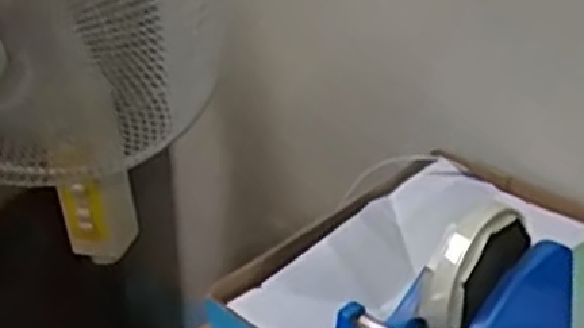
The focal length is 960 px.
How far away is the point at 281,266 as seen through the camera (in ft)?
2.558

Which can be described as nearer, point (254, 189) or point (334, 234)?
point (334, 234)

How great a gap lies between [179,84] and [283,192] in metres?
0.267

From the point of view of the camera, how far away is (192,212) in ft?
4.533

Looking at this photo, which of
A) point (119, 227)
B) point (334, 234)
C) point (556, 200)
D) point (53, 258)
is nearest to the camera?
point (334, 234)

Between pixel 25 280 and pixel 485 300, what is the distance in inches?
63.72

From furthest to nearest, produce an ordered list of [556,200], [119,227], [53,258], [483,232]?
[53,258]
[119,227]
[556,200]
[483,232]

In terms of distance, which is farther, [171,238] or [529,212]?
[171,238]

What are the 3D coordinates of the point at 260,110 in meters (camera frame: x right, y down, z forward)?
(-0.044, -0.075, 1.332)

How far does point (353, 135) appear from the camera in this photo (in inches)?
55.97

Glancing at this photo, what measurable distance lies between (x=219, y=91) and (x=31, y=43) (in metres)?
0.474

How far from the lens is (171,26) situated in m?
1.157

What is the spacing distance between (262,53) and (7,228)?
0.810 meters

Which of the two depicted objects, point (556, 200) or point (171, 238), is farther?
point (171, 238)

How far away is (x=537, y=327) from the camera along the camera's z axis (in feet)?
1.794

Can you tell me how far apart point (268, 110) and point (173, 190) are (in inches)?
6.94

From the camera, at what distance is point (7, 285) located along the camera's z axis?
6.388 ft

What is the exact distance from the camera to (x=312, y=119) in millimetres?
1395

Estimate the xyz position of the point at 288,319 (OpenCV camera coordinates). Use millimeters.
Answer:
(-3, 128, 781)

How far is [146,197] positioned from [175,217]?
2.15 inches

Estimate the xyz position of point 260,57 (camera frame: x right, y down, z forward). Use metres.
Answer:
(-0.043, -0.143, 1.294)

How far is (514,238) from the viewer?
51.7 centimetres

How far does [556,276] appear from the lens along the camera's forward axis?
53.4cm
